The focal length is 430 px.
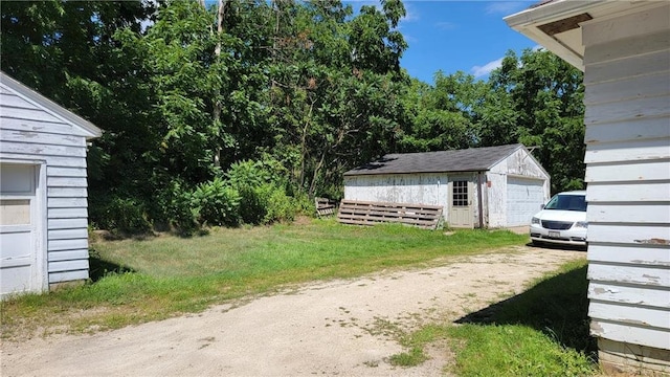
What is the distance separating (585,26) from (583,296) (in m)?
3.54

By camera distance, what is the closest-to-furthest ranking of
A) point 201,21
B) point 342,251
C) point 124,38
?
point 342,251 → point 124,38 → point 201,21

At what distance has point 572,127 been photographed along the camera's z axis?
26516mm

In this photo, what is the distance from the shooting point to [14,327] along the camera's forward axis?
5336 millimetres

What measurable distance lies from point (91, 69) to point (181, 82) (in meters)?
3.24

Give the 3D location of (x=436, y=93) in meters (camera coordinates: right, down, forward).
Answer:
(7.60, -7.13, 32.41)

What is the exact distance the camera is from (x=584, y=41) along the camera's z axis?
3.66 metres

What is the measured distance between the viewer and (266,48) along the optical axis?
22.0 m

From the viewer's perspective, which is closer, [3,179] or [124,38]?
[3,179]

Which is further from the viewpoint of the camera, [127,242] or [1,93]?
[127,242]

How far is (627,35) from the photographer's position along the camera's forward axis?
346 centimetres

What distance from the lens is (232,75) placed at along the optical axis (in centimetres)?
2038

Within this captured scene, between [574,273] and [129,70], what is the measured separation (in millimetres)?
14082

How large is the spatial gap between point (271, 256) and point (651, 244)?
8.22m

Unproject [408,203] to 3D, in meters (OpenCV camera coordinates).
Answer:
(3.20, 0.66, 18.67)

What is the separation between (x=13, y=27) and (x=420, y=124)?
870 inches

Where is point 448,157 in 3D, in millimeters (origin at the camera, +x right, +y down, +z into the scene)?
(5273, -1434, 20000)

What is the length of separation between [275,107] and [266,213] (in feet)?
23.8

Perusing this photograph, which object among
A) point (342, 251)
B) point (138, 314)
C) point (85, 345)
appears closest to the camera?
point (85, 345)

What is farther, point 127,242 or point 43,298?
point 127,242

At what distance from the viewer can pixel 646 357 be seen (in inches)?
132

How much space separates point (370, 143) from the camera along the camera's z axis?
24578mm

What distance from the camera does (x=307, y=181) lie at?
24125 mm
